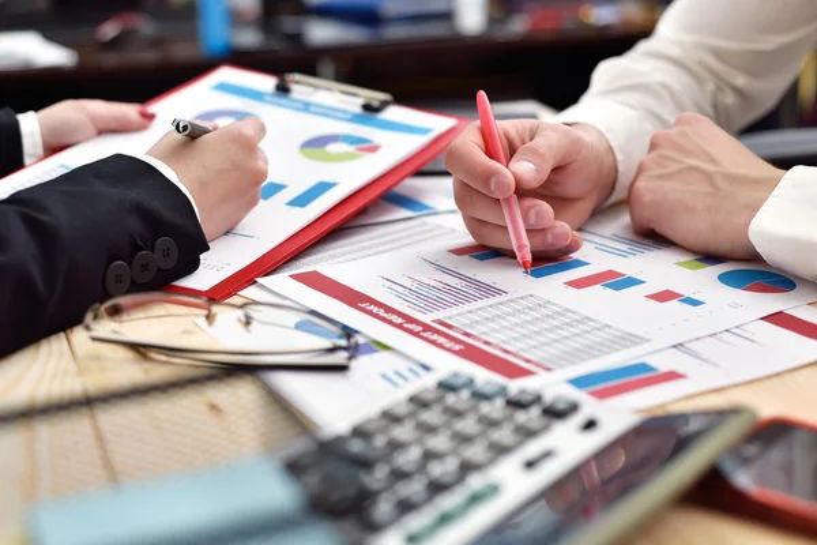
Give me the longest visible dimension of the metal clip on clipboard seen at column 338, row 87.
Approximately 0.091 m
How long is the eyeglasses please?
Approximately 0.155 m
Which of the metal clip on clipboard seen at column 338, row 87 or the red pen seen at column 508, row 200 is the shorter distance from the camera?
The red pen
I'm about to grab the red pen seen at column 508, row 200. How wide is it?
Approximately 0.010 m
Next: the clipboard seen at column 342, row 206 or the eyeglasses, which is closer to the camera?
The eyeglasses
